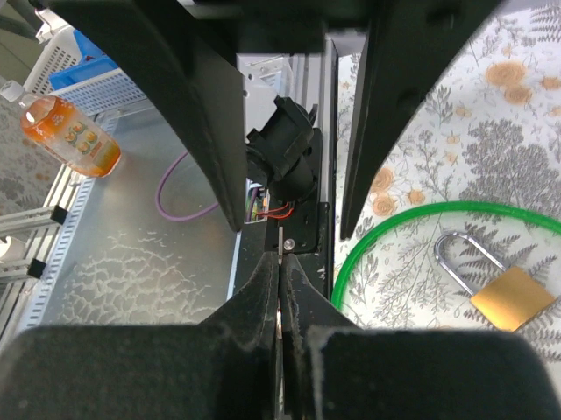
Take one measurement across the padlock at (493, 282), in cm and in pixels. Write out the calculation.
Real size ≈ 11.6 cm
Edge pixels: (442, 236), (532, 318)
Size in the image = √((532 − 442)² + (318 − 236)²) = 122 px
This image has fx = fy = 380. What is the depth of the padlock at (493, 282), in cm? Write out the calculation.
Distance = focal length × real size / size in the image = 380 × 11.6 / 122 = 36.1 cm
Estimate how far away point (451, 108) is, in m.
0.499
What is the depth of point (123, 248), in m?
0.600
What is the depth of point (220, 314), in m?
0.086
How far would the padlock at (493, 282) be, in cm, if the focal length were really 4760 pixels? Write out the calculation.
Distance = focal length × real size / size in the image = 4760 × 11.6 / 122 = 452.6 cm
